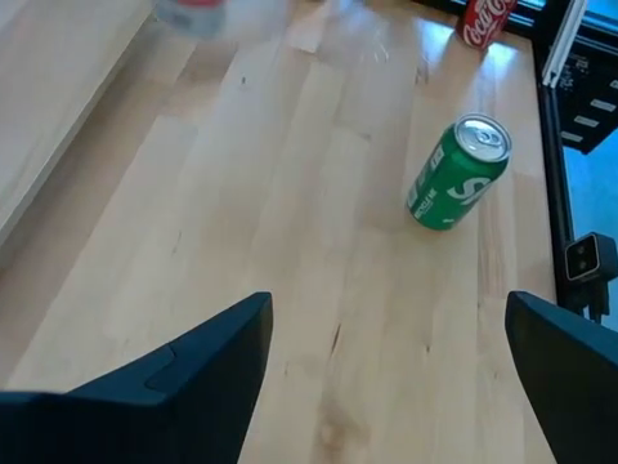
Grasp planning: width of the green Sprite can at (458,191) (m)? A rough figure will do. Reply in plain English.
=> A grasp on the green Sprite can at (458,191) requires a jaw opening of about 0.06 meters.
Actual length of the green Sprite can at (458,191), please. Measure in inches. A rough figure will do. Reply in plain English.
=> At its longest, the green Sprite can at (458,191) measures roughly 5 inches.
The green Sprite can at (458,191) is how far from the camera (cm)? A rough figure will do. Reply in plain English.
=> Relative to the camera, the green Sprite can at (458,191) sits at a depth of 39 centimeters.
